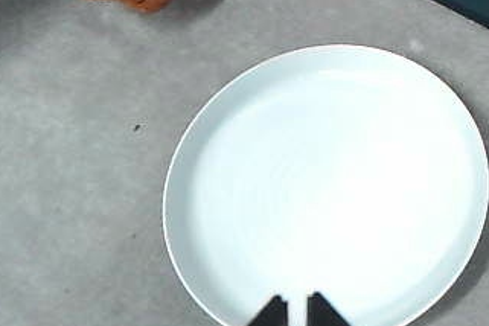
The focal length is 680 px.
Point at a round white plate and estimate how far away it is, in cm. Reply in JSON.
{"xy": [331, 175], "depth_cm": 40.0}
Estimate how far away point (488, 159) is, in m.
0.39
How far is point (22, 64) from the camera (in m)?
0.51
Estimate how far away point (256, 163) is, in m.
0.41
